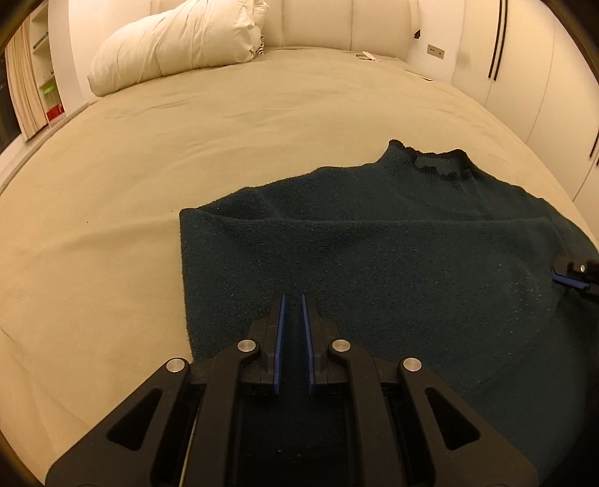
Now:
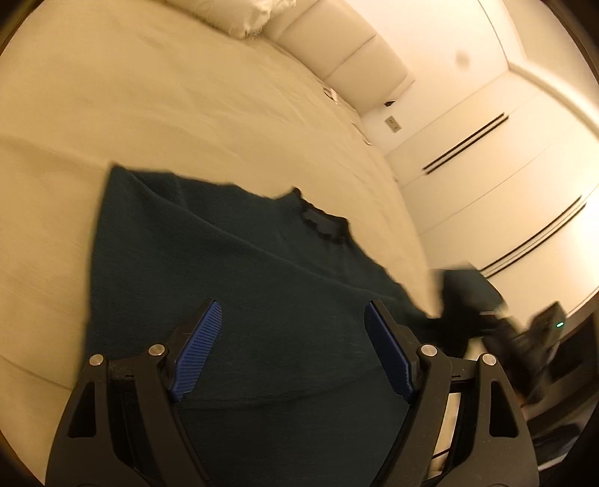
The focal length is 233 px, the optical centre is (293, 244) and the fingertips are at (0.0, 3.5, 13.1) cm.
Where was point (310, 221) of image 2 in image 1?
[426, 167]
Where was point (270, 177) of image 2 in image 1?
[361, 145]
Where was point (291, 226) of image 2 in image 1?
[409, 182]
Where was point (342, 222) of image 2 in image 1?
[459, 155]
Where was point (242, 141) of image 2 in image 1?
[311, 127]
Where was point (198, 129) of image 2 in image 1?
[258, 139]
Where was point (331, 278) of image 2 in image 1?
[477, 219]
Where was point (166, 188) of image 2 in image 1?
[248, 205]
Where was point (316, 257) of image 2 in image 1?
[454, 205]
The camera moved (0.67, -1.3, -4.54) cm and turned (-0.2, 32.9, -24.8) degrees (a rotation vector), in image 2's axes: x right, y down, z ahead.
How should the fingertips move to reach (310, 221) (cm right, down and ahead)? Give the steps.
Match in image 1: (426, 167)
Lens distortion: large, but it has little effect on this depth
Without the rotation = (426, 167) rotated by (0.2, -32.9, 24.8) degrees = (300, 205)
Shift in y = 205 − 221 = -16 px
Pixels from centre = 205 − 244 = -39 px
Depth = (focal length × move down − pixels from centre × move ahead) ÷ shift = (233 × (-1.3) − (-39) × (-4.54)) ÷ (-16) = (-302.9 − 177.06) ÷ (-16) = -479.96 ÷ (-16) = 30.0 cm
Right of the camera = (x − centre x) × depth ÷ focal length = (310 − 293) × 30.0 ÷ 233 = 2.2 cm
Down from the camera = (y − centre y) × depth ÷ focal length = (221 − 244) × 30.0 ÷ 233 = -3.0 cm
Offset = (right, down, depth) − fingertips = (2.2, -3.0, 30.0) − (0.0, 3.5, 13.1) = (2.2, -6.5, 16.9) cm
Is that point where the fingertips would close? no
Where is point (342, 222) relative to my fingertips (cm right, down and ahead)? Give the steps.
Match in image 1: (459, 155)
Lens distortion: too large to triangulate
Estimated depth ≈ 36.0 cm
Right of the camera ≈ 7.8 cm
Down from the camera ≈ -3.4 cm
Offset = (right, down, depth) − fingertips = (7.8, -3.4, 36.0) − (0.0, 3.5, 13.1) = (7.8, -6.9, 22.9) cm
Is that point where the fingertips would close? no
